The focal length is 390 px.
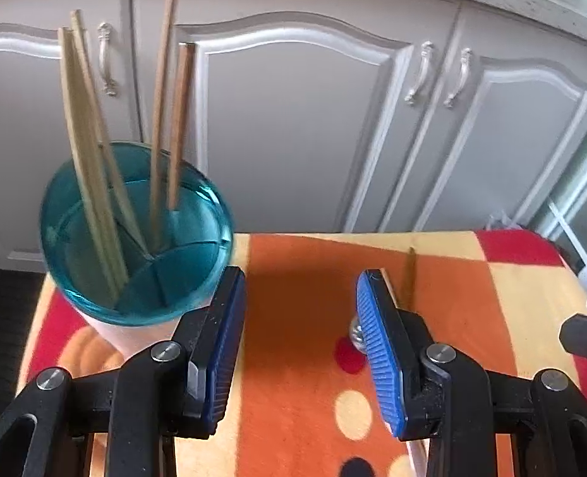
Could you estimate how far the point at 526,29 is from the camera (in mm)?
464

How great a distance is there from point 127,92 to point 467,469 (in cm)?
55.9

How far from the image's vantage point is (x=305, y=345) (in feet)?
1.054

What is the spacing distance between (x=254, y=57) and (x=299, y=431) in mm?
440

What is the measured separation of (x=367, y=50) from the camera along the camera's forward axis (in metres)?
0.486

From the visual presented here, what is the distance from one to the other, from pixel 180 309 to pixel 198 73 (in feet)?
1.276

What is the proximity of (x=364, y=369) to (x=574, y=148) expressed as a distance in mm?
749

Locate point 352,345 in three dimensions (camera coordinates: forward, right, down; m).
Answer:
(0.326, 0.050, 0.093)

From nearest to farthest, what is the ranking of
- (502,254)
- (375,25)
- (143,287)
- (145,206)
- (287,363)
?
(143,287) < (145,206) < (287,363) < (502,254) < (375,25)

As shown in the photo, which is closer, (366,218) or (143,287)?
(143,287)

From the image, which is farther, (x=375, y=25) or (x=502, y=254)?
(x=375, y=25)

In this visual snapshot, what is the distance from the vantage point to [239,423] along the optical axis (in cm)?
27.1

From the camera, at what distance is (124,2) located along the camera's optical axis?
0.382m

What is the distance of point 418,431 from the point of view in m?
0.071

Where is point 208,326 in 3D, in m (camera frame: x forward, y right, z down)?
(0.092, -0.021, 0.022)

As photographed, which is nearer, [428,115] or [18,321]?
[428,115]

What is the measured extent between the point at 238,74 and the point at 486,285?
16.10 inches

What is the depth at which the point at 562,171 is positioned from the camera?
0.749 meters

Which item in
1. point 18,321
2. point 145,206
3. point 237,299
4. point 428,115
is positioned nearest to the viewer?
point 237,299

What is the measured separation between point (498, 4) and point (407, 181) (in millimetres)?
365

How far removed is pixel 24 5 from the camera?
346mm

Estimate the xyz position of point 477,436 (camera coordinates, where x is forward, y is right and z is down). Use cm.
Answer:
(5.8, 3.2, 3.7)

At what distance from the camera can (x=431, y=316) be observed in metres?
0.352
